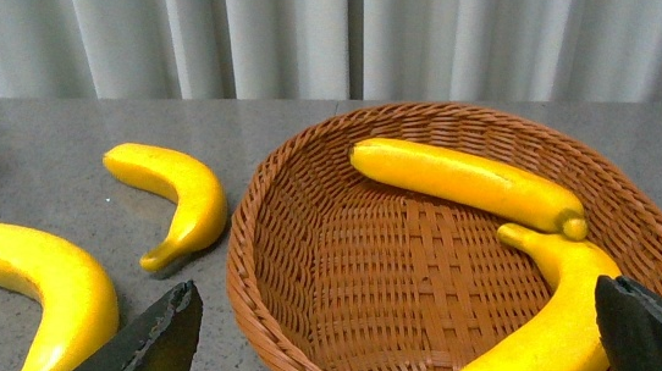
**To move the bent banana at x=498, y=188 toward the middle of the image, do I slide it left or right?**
left

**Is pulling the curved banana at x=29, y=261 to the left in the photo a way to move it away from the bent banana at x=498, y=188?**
yes

